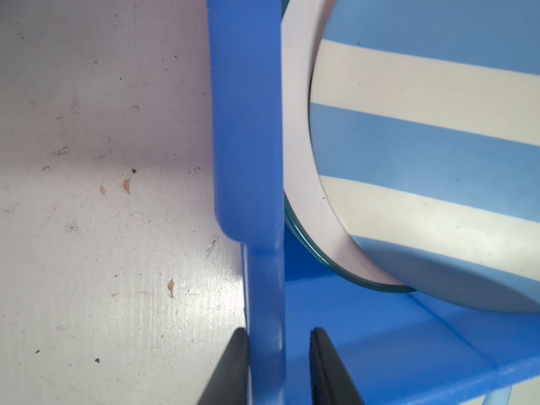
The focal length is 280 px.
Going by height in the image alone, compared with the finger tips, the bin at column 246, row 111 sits higher.
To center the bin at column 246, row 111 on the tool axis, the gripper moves 8 millimeters to the left and 71 millimeters up.
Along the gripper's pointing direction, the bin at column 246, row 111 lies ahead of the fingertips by 12 millimeters.
